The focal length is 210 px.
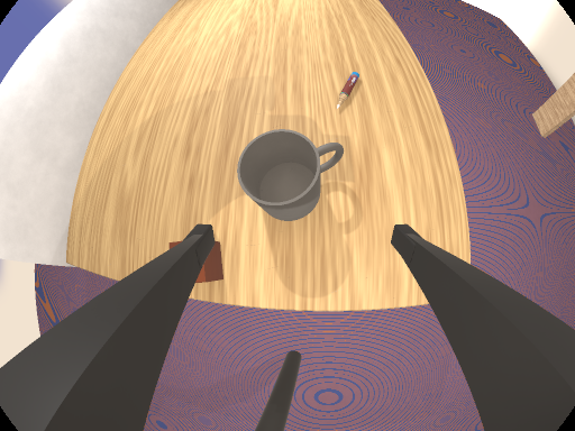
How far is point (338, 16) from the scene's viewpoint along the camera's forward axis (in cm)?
37.3

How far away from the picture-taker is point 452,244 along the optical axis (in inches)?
9.52

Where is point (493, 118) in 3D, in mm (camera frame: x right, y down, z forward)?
(1830, -863, 1132)

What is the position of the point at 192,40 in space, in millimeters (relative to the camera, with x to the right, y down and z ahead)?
(-275, -506, 433)

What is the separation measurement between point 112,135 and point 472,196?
71.80 inches

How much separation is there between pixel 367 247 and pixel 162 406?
6.849 feet

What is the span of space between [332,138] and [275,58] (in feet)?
0.759

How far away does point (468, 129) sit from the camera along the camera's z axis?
1.155 m

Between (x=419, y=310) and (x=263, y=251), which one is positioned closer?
(x=263, y=251)

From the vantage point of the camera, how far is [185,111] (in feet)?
1.181

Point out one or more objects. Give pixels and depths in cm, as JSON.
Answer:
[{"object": "marker", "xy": [348, 88], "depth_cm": 29.9}, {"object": "mug", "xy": [284, 172], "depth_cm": 29.5}]

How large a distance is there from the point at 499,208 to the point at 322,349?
1553mm

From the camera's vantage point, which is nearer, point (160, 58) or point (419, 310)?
point (160, 58)

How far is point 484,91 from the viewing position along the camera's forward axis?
1191 mm

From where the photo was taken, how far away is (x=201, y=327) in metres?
1.164

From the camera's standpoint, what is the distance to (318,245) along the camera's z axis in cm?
27.2

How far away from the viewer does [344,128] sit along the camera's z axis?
0.986ft

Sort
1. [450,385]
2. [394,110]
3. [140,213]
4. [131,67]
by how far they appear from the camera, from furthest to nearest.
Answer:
[450,385] > [131,67] > [140,213] > [394,110]
